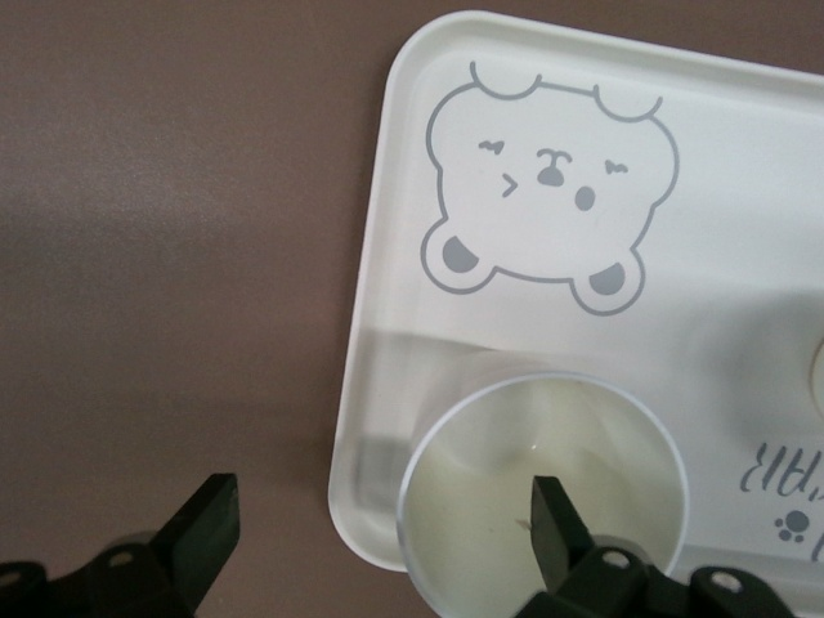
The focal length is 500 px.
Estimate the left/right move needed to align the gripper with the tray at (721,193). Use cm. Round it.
right by 14
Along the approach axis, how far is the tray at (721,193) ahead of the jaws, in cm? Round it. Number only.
5
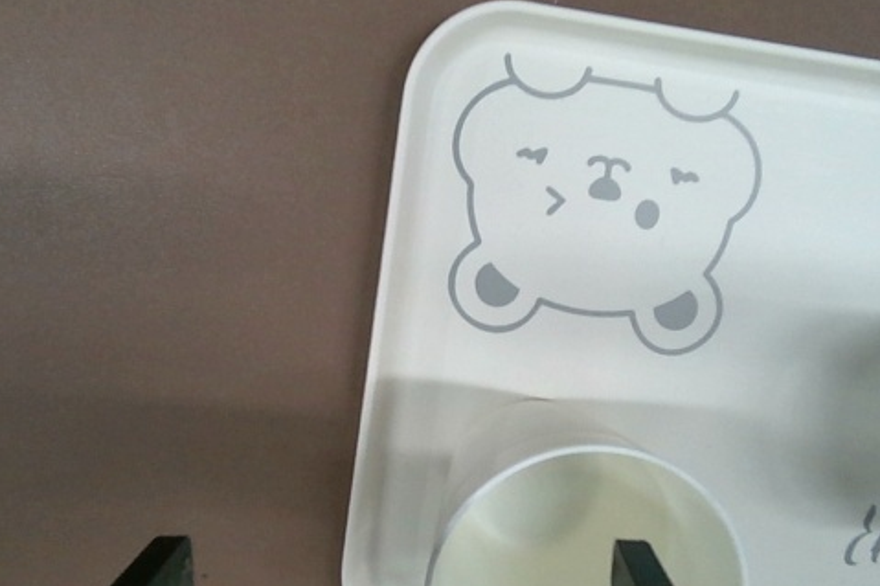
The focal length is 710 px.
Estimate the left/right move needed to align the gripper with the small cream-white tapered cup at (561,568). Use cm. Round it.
right by 5
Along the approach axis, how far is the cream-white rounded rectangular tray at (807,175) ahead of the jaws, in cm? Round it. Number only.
8
